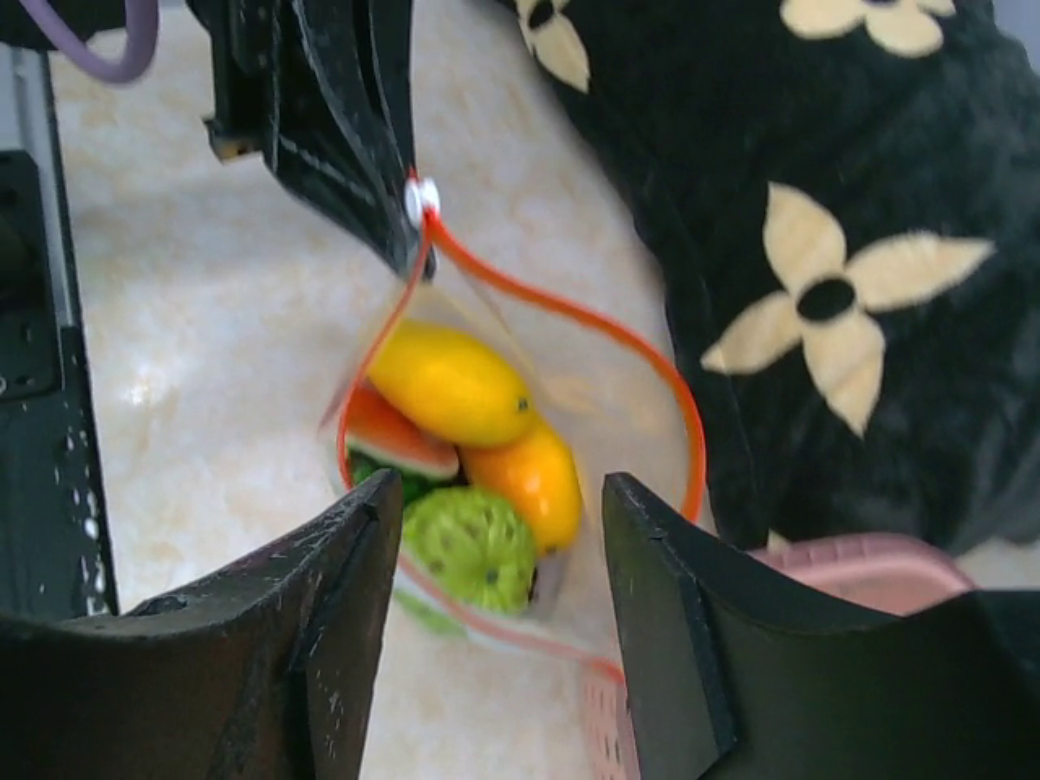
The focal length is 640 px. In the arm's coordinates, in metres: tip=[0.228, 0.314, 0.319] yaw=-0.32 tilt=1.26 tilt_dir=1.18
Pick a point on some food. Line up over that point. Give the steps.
Food: pixel (472, 540)
Where the gripper would land: (432, 570)
Gap right in the image ≈ 0.020 m
Gap up in the image ≈ 0.015 m
Image right, in the arm's axes = (cos(yaw), sin(yaw)) = (cos(-0.32), sin(-0.32)) = (0.949, -0.315)
Image up, in the arm's axes = (-sin(yaw), cos(yaw)) = (0.315, 0.949)
Move = gap right · image right + gap up · image up = 0.020 · (0.949, -0.315) + 0.015 · (0.315, 0.949) = (0.024, 0.008) m
Goal = tip + move = (0.228, 0.314) + (0.024, 0.008) = (0.252, 0.322) m
Length of the move = √(0.024² + 0.008²) = 0.025 m
Lined up to begin with (within 0.02 m)? 0.025 ≥ 0.02, so no
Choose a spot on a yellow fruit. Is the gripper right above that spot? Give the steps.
Yellow fruit: pixel (431, 369)
Where the gripper would land: (432, 570)
Gap right in the image ≈ -0.006 m
Gap up in the image ≈ 0.099 m
Image right, in the arm's axes = (cos(yaw), sin(yaw)) = (cos(-0.32), sin(-0.32)) = (0.949, -0.315)
Image up, in the arm's axes = (-sin(yaw), cos(yaw)) = (0.315, 0.949)
Move = gap right · image right + gap up · image up = -0.006 · (0.949, -0.315) + 0.099 · (0.315, 0.949) = (0.025, 0.096) m
Goal = tip + move = (0.228, 0.314) + (0.025, 0.096) = (0.253, 0.410) m
Length of the move = √(0.025² + 0.096²) = 0.099 m
Lined up (within 0.02 m)? 0.099 ≥ 0.02, so no
